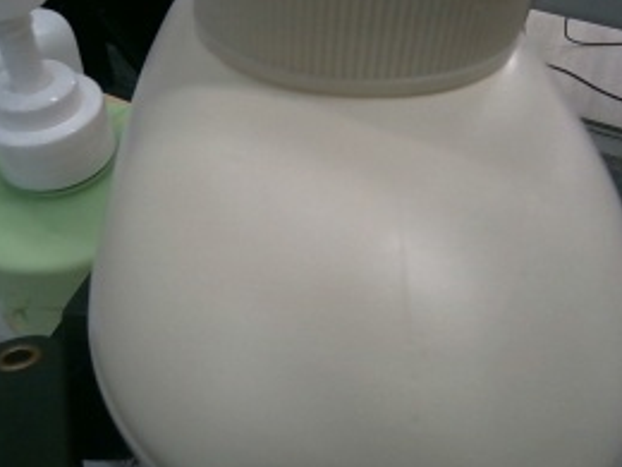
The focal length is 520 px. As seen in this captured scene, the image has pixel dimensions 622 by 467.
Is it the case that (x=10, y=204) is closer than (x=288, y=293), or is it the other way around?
(x=288, y=293)

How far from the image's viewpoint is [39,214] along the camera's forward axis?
5.64 inches

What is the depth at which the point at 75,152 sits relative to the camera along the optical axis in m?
0.140

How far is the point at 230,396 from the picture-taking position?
0.190ft

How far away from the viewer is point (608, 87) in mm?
1696

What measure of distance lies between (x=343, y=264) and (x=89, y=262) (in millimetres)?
104

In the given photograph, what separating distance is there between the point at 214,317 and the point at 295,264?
0.011 metres

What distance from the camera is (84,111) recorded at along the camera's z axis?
140mm

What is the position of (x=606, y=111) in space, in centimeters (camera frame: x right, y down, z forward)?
(87.2, -36.3, 161.0)

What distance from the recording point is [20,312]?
0.154 metres

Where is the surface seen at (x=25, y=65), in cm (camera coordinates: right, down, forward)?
(-7.4, -4.4, 12.8)

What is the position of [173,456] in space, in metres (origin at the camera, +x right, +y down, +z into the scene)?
(-0.016, 0.026, 0.060)

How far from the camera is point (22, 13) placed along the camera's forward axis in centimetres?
11.7

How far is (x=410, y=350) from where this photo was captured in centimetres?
5.8

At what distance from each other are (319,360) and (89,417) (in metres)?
0.044

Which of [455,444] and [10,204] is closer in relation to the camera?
[455,444]

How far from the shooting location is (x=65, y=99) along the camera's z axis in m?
0.136

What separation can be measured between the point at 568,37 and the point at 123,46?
4.934ft

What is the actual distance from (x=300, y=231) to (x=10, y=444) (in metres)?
0.044
